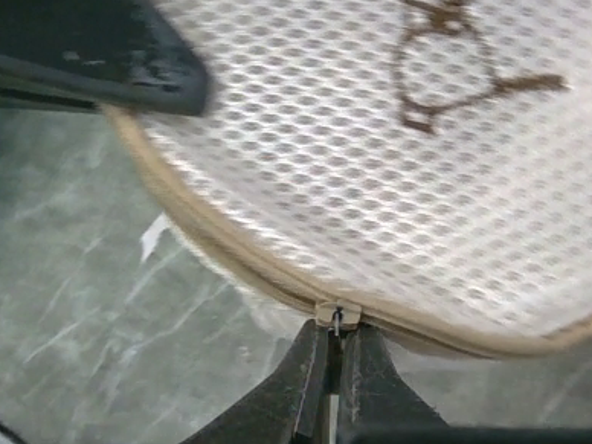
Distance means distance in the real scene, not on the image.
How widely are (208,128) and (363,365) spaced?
2.92 inches

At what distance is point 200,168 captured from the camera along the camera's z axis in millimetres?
155

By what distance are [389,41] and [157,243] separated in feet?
0.624

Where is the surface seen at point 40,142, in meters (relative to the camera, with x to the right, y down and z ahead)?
(-0.132, -0.041, 0.364)

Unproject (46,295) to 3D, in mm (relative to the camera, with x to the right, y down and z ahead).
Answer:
(-122, 37, 339)

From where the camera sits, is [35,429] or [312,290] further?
[35,429]

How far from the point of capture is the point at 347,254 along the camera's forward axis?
0.145m

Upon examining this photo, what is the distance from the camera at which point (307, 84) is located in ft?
0.514

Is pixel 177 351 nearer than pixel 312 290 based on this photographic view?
No

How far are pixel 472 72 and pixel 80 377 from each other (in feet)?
0.802

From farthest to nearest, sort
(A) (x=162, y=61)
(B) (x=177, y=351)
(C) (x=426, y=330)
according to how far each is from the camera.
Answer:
1. (B) (x=177, y=351)
2. (A) (x=162, y=61)
3. (C) (x=426, y=330)

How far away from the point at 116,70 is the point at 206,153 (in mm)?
27

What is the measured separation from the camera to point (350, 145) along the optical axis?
15.2cm

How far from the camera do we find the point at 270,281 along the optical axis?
148 millimetres

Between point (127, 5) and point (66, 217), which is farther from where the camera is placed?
point (66, 217)

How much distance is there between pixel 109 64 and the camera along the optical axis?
155 mm

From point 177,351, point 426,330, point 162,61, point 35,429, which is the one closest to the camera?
point 426,330

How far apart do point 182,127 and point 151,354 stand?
0.170 meters

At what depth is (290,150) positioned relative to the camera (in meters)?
0.155

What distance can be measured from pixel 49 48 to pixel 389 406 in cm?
11.0

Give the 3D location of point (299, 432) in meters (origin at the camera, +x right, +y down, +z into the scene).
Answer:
(0.001, 0.027, 0.083)

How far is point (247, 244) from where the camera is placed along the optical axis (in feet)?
0.484

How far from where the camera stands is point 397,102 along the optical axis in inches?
5.97
